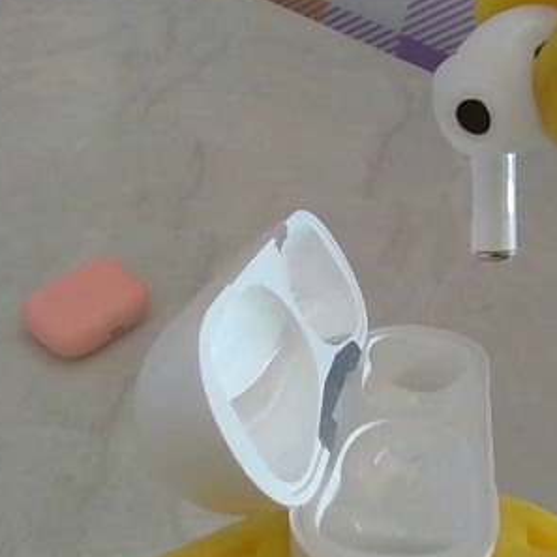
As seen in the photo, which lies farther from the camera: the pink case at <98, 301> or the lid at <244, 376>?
It would be the pink case.

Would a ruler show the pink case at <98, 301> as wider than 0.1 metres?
No.

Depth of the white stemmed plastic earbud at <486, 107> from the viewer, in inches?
It's roughly 3.3 inches from the lens.

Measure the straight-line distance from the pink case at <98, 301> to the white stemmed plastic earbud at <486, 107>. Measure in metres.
The distance is about 0.335 metres.

